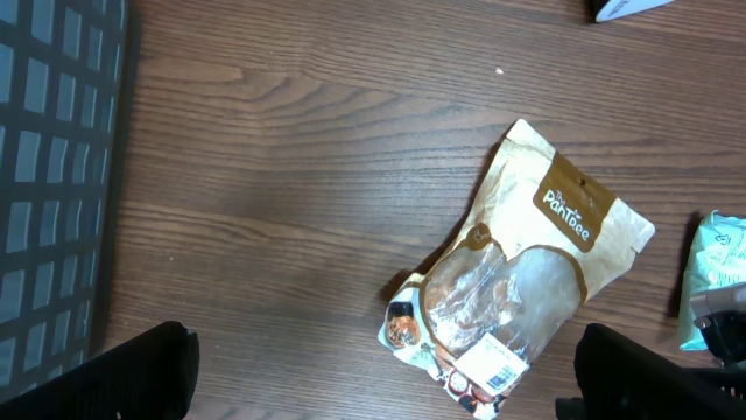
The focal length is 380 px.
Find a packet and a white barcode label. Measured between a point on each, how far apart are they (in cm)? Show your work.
Packet: at (553, 237), depth ≈ 30.9 cm
White barcode label: at (491, 365), depth ≈ 30.6 cm
Gap in the image plane ≈ 11.6 cm
Depth gap = 30.9 - 30.6 = 0.3 cm
Straight-line distance = sqrt(gap in the image plane^2 + depth gap^2) = sqrt(11.6^2 + 0.3^2) = 11.6 cm
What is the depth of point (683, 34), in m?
0.343
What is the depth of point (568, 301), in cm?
31.7
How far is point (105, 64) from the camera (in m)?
0.251
